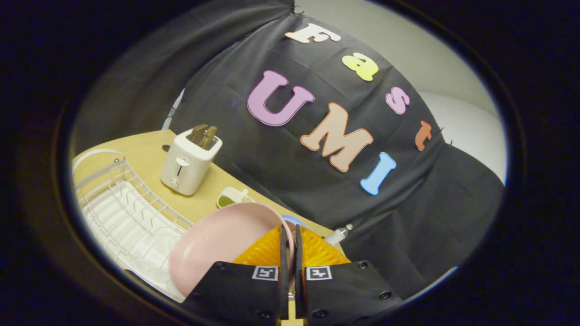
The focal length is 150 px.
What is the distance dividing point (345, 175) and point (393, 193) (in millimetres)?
438

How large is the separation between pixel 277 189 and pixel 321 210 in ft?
0.99

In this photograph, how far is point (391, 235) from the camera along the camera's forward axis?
2.638 ft

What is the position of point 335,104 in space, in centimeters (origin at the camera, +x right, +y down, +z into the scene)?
(23.9, -40.6, 71.7)

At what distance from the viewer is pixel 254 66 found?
60.4 centimetres

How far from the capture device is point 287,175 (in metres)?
0.81

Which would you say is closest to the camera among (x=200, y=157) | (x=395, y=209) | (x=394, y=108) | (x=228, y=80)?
(x=200, y=157)

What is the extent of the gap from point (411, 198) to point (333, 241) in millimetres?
837

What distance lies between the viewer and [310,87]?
683 millimetres

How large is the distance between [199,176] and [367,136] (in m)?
0.86

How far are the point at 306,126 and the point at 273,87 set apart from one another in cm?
30.6

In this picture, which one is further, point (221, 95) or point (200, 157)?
point (221, 95)

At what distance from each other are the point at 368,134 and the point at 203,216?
91.5 centimetres

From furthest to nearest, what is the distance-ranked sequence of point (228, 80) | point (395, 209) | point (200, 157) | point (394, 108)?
point (395, 209) > point (394, 108) > point (228, 80) > point (200, 157)

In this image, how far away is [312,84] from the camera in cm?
67.9

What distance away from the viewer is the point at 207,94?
2.089 feet

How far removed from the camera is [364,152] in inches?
31.53

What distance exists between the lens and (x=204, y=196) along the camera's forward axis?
1.471ft

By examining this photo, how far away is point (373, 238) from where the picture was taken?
907 millimetres

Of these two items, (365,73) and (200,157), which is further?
(365,73)

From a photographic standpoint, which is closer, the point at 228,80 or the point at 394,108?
the point at 228,80

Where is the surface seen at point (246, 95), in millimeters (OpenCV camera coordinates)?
(-239, -443, 662)

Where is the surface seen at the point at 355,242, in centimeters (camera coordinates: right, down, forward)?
(49.9, 67.5, 96.7)
